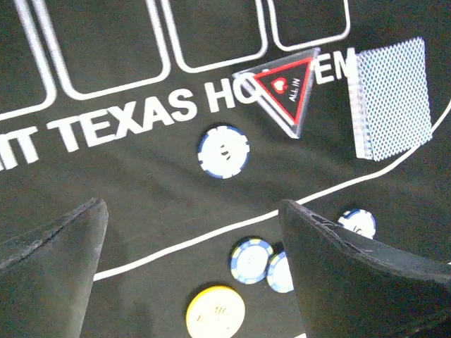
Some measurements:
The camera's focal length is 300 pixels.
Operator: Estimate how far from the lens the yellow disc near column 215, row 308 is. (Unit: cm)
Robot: 25.0 centimetres.
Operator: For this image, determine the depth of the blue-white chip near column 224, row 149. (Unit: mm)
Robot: 233 millimetres.
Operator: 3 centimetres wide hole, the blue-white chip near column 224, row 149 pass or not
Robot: No.
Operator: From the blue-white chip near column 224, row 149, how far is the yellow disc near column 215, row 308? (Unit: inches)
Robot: 5.2 inches.
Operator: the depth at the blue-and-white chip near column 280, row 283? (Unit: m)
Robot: 0.264 metres.
